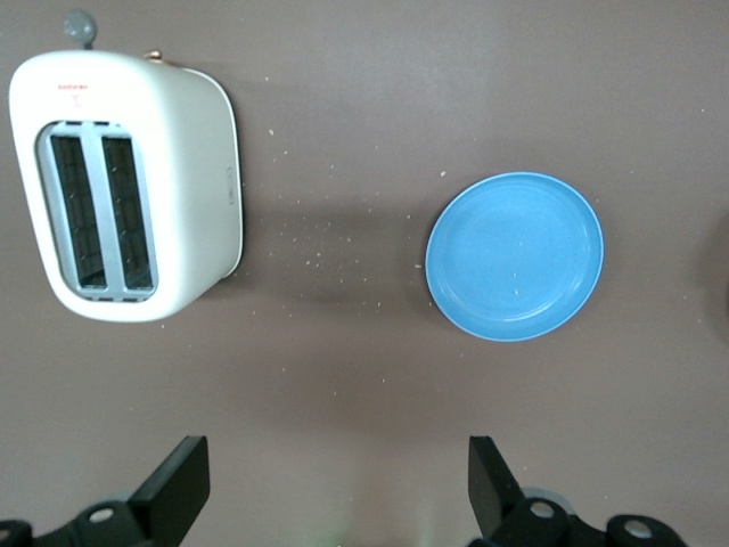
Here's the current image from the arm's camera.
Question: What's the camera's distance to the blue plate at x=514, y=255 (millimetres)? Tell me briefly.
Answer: The camera sees the blue plate at x=514, y=255 at a depth of 511 mm.

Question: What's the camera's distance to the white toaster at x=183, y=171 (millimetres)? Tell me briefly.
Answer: The camera sees the white toaster at x=183, y=171 at a depth of 364 mm.

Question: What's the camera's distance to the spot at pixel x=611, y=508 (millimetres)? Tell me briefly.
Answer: The camera sees the spot at pixel x=611, y=508 at a depth of 627 mm.

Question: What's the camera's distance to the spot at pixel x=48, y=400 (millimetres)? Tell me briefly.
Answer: The camera sees the spot at pixel x=48, y=400 at a depth of 621 mm.

